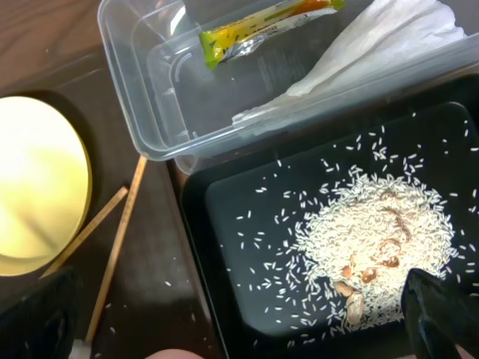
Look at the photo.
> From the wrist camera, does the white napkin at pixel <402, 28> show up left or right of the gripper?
right
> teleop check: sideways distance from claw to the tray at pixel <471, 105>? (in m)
right 0.197
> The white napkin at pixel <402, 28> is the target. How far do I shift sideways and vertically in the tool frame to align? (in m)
right 0.140 / up 0.074
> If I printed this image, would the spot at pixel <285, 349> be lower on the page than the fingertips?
yes
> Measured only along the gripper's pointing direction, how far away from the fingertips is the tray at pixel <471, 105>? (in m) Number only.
0.204
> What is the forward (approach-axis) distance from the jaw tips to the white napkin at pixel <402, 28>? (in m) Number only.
0.234
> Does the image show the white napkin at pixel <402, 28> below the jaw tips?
no
